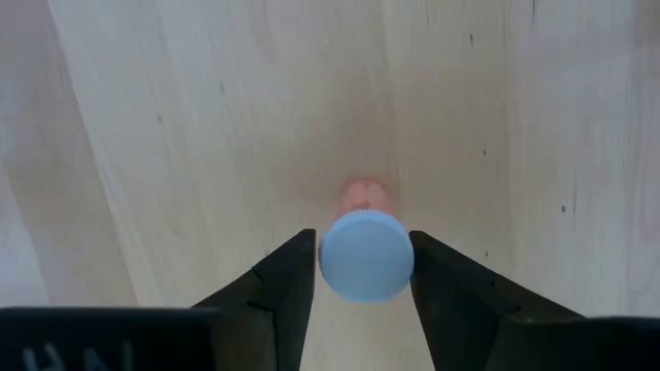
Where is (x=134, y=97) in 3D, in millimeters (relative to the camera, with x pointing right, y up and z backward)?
(-89, 41, -148)

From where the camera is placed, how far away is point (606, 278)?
150 millimetres

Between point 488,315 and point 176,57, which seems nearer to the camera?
point 488,315

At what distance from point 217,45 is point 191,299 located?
0.123m

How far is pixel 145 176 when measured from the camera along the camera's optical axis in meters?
0.156

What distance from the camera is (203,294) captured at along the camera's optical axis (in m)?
0.168

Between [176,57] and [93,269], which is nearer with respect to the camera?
[176,57]

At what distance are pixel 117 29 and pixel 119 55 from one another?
0.034 feet

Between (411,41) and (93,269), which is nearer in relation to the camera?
(411,41)

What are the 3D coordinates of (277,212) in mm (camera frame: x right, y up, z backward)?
(-26, -11, -155)

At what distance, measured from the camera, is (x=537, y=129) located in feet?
0.453

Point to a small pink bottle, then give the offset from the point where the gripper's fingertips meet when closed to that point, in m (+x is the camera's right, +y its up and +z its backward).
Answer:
[365,253], offset (-0.001, 0.002, 0.018)

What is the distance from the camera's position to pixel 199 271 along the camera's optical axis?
0.166 m

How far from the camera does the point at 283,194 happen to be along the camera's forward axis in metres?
0.153

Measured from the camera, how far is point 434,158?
0.144m

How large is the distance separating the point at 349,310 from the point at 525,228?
3.55 inches

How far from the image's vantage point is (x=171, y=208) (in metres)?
0.159

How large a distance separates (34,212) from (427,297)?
192 mm
